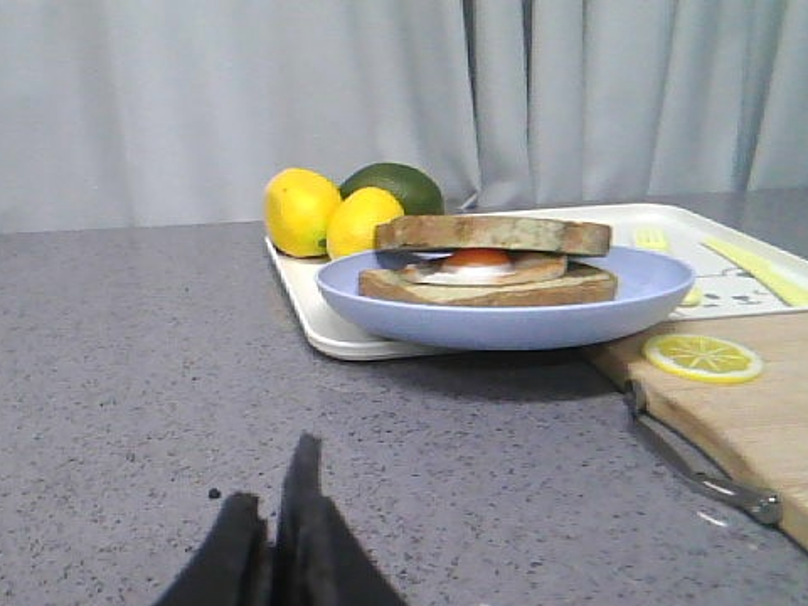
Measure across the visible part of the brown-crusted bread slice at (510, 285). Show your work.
Physical size ≈ 15.7 cm
Edges: (359, 291), (616, 282)
Size in the image = √((616 − 359)² + (291 − 282)²) = 257 px
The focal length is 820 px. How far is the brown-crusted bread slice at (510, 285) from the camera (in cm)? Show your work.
Depth = focal length × physical size / size in the image = 820 × 15.7 / 257 = 50.1 cm
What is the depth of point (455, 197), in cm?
82.8
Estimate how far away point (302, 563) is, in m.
0.102
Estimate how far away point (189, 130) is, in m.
0.765
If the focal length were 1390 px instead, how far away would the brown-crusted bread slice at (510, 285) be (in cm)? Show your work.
Depth = focal length × physical size / size in the image = 1390 × 15.7 / 257 = 84.9 cm
